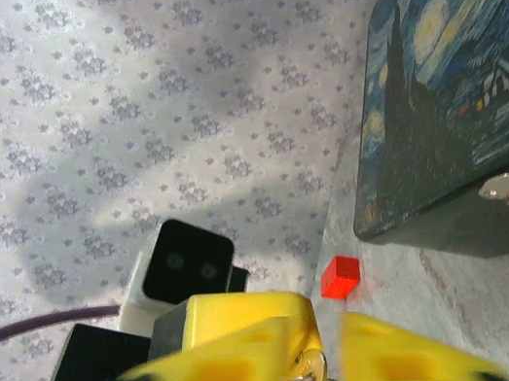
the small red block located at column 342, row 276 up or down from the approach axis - Down
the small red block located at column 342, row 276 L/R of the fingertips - Right
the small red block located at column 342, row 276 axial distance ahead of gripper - 11 inches
